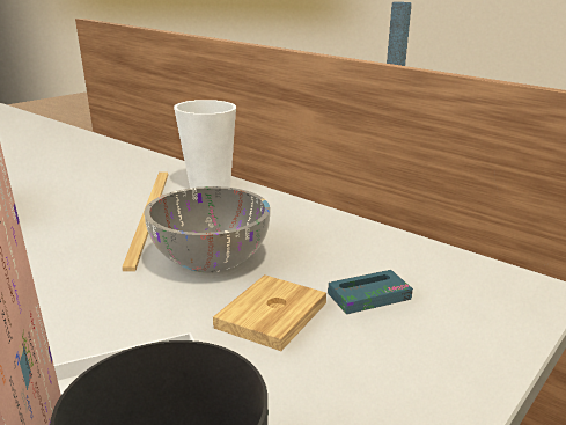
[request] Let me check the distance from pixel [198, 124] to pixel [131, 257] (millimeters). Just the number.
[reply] 185
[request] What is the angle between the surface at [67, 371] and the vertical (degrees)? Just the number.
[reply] 1
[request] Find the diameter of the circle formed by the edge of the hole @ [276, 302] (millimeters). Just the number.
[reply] 16
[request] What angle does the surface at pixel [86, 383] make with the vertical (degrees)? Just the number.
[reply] 1
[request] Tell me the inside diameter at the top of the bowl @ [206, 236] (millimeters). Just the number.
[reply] 101
